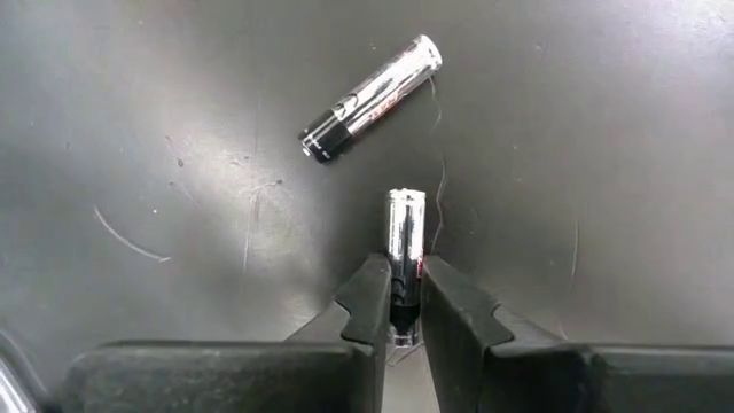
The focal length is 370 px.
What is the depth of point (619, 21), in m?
0.093
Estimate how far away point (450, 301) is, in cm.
7.5
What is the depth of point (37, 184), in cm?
9.5
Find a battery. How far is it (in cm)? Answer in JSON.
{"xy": [333, 131], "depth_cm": 8.6}
